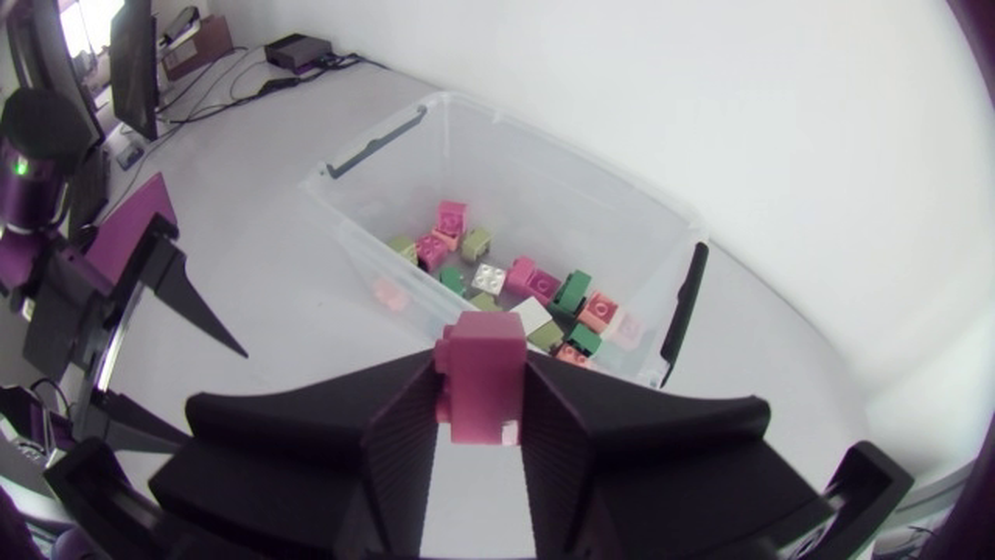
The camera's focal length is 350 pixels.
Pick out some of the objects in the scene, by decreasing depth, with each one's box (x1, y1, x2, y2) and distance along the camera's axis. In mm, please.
green toy block: [460, 227, 491, 263]; 395 mm
green toy block: [438, 266, 465, 297]; 366 mm
green toy block: [387, 235, 418, 266]; 361 mm
green toy block: [549, 271, 591, 316]; 348 mm
clear plastic bin: [302, 93, 706, 384]; 336 mm
green toy block: [527, 320, 563, 352]; 335 mm
green toy block: [566, 324, 602, 358]; 335 mm

